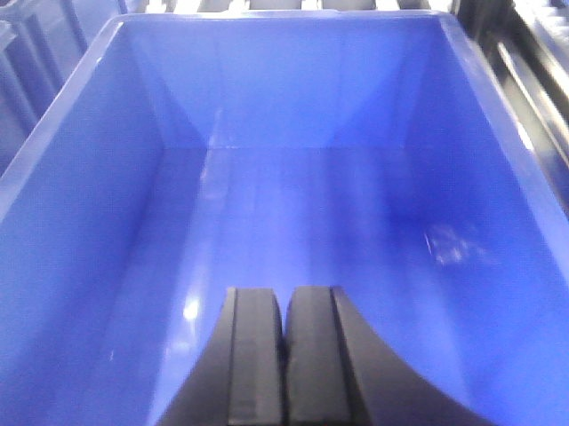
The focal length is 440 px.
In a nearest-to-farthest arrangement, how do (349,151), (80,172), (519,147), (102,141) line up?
(519,147) < (80,172) < (102,141) < (349,151)

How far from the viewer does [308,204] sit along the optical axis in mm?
499

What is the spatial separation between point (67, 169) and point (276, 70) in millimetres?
256

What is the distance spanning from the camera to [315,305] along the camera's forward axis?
10.3 cm

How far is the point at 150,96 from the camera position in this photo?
519 millimetres

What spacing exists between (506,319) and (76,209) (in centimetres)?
33.0

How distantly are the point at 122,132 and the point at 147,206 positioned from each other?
0.094 meters

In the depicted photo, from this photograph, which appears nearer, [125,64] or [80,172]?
[80,172]

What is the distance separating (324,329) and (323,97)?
1.495 feet

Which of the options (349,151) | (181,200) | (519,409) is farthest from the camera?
(349,151)

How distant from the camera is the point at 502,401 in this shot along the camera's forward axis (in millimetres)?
296

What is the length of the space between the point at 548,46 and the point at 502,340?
59.8 cm

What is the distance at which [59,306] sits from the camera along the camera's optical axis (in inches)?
13.08

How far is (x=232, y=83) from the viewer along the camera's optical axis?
0.515 meters

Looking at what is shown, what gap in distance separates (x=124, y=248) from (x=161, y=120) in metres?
0.176

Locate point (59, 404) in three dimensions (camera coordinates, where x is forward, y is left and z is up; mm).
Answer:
(329, 166, -153)

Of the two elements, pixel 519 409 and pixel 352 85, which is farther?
pixel 352 85

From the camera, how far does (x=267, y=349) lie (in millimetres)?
88

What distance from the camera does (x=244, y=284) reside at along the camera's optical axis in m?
0.424

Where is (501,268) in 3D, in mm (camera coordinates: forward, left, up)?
(303, -149, -48)

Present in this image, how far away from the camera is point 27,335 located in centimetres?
29.5

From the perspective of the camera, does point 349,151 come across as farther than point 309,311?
Yes

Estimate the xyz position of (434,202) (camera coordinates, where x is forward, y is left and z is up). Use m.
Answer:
(0.444, -0.152, -0.004)
